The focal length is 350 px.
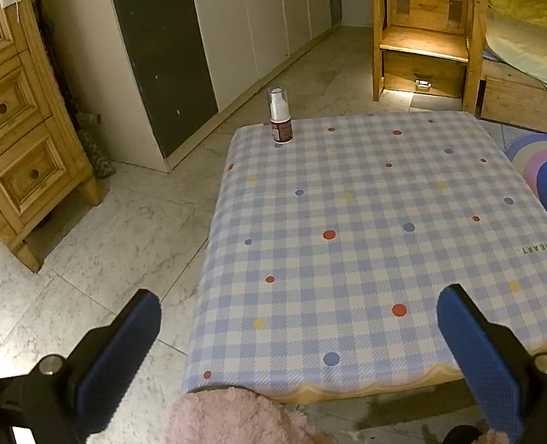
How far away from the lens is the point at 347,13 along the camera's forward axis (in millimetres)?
2456

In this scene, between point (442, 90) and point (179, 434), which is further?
point (442, 90)

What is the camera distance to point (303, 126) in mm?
595

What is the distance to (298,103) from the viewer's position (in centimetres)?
157.5

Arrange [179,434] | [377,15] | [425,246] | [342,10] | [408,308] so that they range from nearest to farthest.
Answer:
1. [179,434]
2. [408,308]
3. [425,246]
4. [377,15]
5. [342,10]

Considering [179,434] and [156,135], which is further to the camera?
[156,135]

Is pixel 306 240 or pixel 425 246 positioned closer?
pixel 425 246

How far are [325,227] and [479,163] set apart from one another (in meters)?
0.27

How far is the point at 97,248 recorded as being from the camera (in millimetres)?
1068

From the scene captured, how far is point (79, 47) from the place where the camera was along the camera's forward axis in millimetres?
1010

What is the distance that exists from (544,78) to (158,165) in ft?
5.31

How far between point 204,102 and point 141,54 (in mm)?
412

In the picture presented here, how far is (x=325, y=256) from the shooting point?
0.38 m

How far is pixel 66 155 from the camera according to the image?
1.02 metres

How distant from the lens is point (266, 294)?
1.178 ft

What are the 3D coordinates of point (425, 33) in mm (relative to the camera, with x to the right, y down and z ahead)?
(733, -915, 1382)

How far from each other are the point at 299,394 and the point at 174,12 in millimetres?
1251

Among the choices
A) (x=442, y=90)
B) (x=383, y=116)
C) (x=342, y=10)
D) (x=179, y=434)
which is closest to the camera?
(x=179, y=434)

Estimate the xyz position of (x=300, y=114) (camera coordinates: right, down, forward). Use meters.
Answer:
(0.116, -0.480, 1.495)

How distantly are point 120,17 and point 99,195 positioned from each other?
0.68 metres

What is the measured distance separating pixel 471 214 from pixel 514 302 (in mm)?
136

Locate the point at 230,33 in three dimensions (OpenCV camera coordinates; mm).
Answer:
(-206, -836, 1368)

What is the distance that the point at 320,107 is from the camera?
152.5 cm
